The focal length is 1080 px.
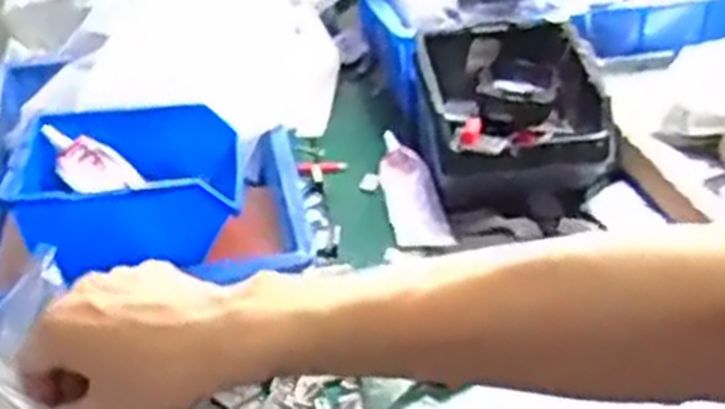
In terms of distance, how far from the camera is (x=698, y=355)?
44.9 cm

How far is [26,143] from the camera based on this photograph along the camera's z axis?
637mm

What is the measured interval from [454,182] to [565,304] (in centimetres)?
32.1

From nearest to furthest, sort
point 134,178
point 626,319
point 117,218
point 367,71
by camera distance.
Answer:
point 626,319
point 117,218
point 134,178
point 367,71

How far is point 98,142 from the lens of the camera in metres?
0.684

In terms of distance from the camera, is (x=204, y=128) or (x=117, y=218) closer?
(x=117, y=218)

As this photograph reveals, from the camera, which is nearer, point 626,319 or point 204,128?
point 626,319

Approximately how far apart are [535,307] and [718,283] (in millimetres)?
72

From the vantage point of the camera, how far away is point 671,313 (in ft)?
1.443

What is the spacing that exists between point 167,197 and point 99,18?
0.304 meters

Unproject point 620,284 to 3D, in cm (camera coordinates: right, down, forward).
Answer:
(10.3, 3.2, 43.7)

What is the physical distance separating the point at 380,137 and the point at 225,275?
27.4cm

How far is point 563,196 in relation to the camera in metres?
0.776

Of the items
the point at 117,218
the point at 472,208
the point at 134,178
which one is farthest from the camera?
the point at 472,208

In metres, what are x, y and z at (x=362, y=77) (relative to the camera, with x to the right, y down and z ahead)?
(0.000, -0.111, 0.938)

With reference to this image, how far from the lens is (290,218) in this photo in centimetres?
63.0

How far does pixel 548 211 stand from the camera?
0.769m

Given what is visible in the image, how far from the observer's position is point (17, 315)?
0.560m

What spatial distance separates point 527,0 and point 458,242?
22.0 cm

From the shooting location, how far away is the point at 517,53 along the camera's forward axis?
81.7 centimetres

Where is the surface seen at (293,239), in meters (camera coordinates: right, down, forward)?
(-0.040, 0.020, 0.621)

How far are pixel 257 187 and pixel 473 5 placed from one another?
0.810 ft
